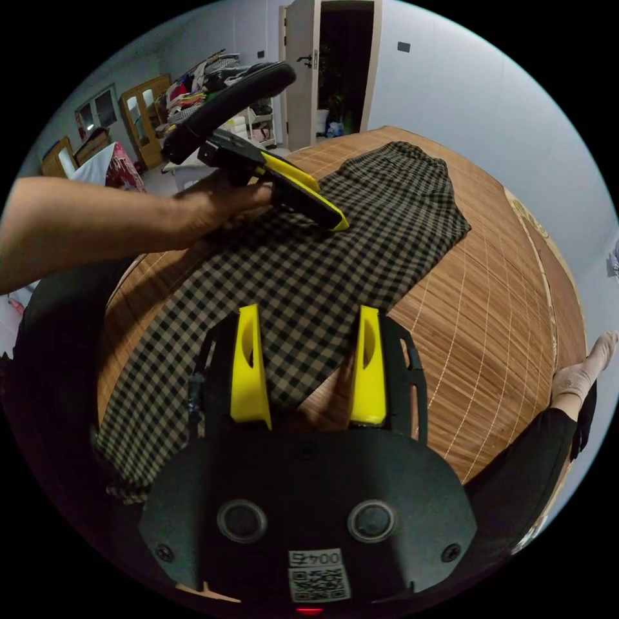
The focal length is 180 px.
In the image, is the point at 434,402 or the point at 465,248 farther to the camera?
the point at 465,248

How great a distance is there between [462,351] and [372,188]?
1.043ft

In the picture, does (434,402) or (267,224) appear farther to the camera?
(267,224)

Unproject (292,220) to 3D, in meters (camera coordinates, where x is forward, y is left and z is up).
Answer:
(0.236, 0.026, 0.133)

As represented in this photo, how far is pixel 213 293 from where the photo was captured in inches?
7.51

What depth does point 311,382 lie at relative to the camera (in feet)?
0.54

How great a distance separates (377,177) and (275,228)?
272 millimetres

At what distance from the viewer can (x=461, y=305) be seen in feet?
0.68

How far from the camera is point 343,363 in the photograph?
17.7 centimetres

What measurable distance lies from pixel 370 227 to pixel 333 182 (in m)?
0.13

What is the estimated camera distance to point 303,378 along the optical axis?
16.4cm

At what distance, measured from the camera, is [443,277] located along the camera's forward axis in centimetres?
22.4

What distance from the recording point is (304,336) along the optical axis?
0.583ft

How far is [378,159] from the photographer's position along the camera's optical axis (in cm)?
34.6

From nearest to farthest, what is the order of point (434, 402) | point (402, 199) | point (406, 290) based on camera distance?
point (434, 402) < point (406, 290) < point (402, 199)

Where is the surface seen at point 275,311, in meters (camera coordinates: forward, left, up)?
(0.186, 0.036, 0.004)

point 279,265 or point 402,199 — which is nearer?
point 279,265

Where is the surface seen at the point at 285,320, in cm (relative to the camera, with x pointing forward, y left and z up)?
(18.3, 2.6, -0.5)

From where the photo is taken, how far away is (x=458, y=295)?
8.38 inches

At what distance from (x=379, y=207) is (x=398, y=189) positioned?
0.368 feet

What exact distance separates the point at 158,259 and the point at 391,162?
0.57 meters

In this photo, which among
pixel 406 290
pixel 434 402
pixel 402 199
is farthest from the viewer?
pixel 402 199

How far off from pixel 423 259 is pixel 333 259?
132 mm
